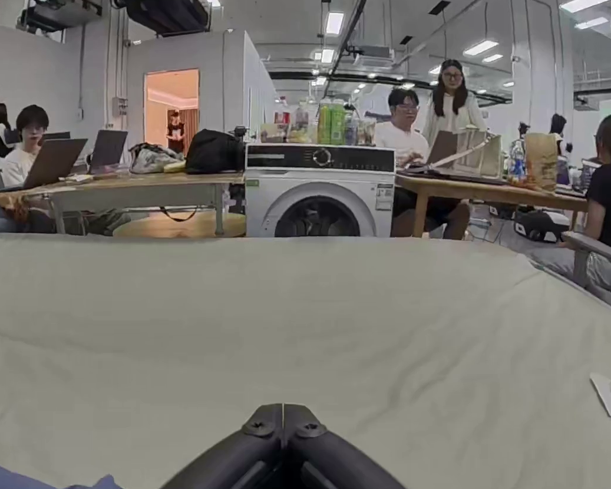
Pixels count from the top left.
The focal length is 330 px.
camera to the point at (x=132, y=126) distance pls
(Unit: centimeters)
561.3cm
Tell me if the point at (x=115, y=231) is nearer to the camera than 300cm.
yes
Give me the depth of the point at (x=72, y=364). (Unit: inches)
13.3in
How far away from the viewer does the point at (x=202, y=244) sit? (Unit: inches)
36.4in
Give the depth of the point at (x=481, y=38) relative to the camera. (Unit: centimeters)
602.0cm
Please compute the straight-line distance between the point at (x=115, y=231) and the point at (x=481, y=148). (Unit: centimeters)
177.8cm
